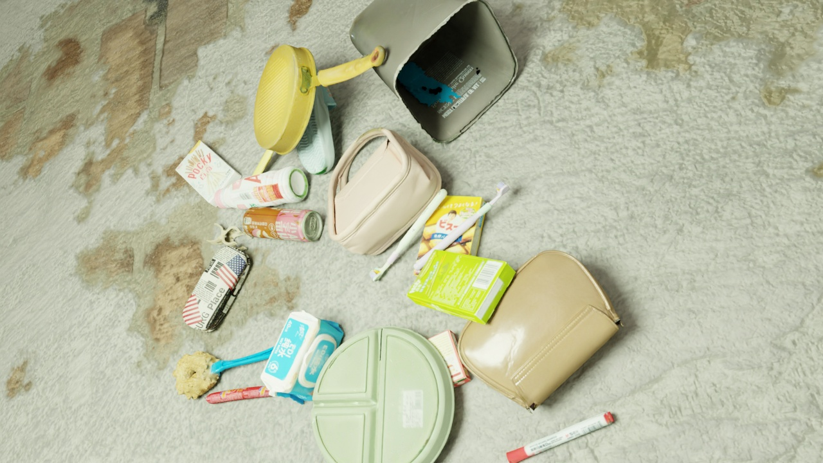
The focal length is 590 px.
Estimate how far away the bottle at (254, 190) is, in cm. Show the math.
Edge pixels: (211, 200), (309, 183)
Actual span ≈ 18.9 cm
Span in the image = √((309 − 211)² + (200 − 183)²) = 99 px
Distance from the camera = focal length × actual span / span in the image = 590 × 18.9 / 99 = 112.6 cm
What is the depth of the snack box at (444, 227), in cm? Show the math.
Edge pixels: (419, 257), (486, 203)
Actual span ≈ 13.7 cm
Span in the image = √((486 − 419)² + (257 − 203)²) = 86 px
Distance from the camera = focal length × actual span / span in the image = 590 × 13.7 / 86 = 94.0 cm
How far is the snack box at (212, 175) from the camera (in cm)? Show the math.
Edge pixels: (191, 149), (231, 184)
Actual span ≈ 11.2 cm
Span in the image = √((231 − 191)² + (184 − 149)²) = 53 px
Distance from the camera = focal length × actual span / span in the image = 590 × 11.2 / 53 = 124.7 cm
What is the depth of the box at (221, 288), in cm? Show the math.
Edge pixels: (239, 248), (195, 329)
Actual span ≈ 16.8 cm
Span in the image = √((239 − 195)² + (329 − 248)²) = 92 px
Distance from the camera = focal length × actual span / span in the image = 590 × 16.8 / 92 = 107.7 cm
